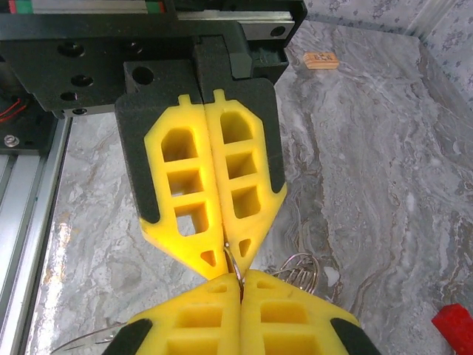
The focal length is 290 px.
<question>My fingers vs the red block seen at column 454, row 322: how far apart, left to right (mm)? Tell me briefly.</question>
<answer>229 mm right, more or less.</answer>
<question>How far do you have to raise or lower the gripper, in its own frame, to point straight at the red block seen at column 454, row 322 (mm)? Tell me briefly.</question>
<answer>About 195 mm down.</answer>
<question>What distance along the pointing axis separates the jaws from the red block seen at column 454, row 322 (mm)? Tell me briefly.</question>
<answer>I'd say 139 mm.</answer>
